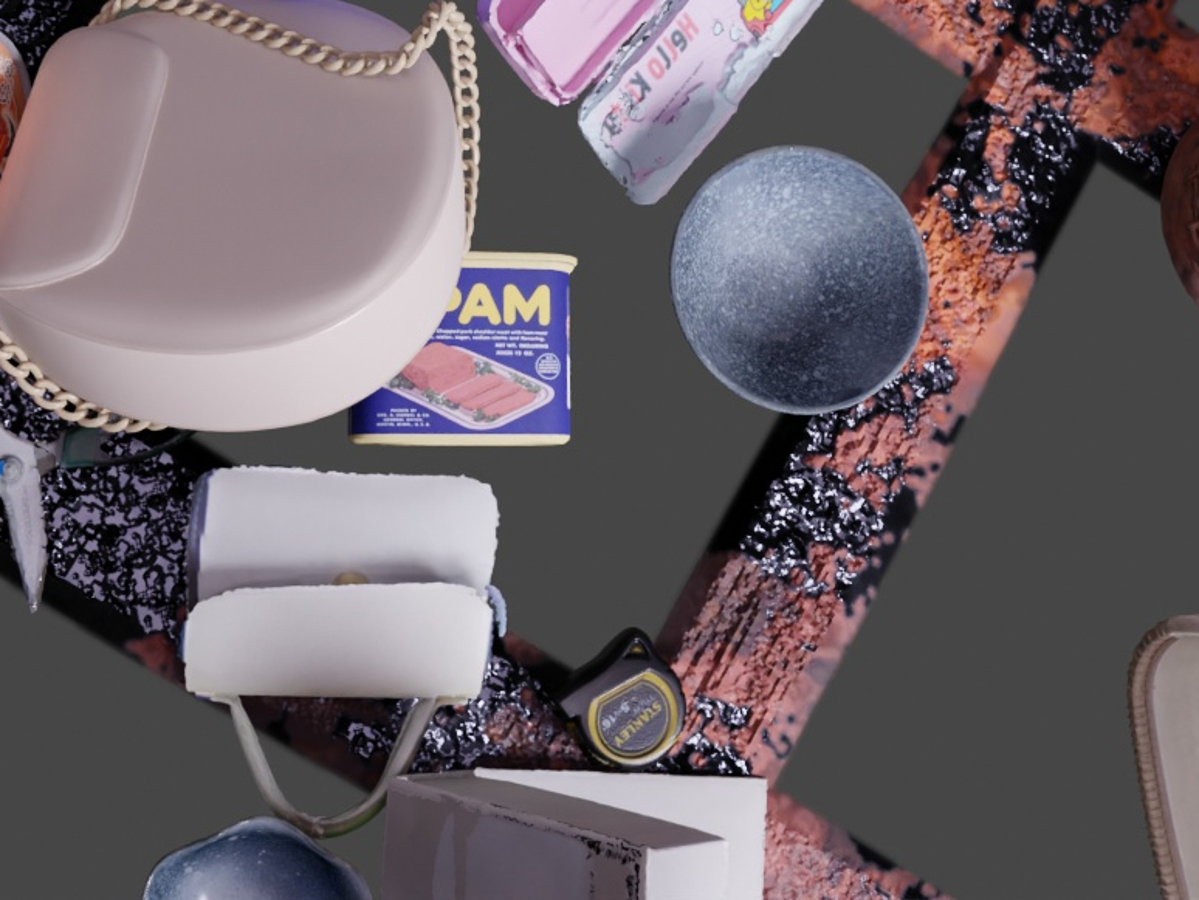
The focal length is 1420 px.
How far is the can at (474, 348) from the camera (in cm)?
70.9
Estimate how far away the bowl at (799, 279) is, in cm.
73.7
